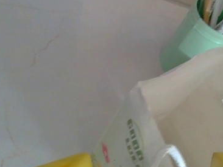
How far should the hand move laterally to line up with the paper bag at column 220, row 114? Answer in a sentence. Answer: Measured sideways from the fingers, the position of the paper bag at column 220, row 114 is 74 millimeters right.
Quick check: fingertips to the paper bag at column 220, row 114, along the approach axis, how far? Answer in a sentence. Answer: In the pointing direction, the distance still to close between the jaws and the paper bag at column 220, row 114 is 140 millimeters.
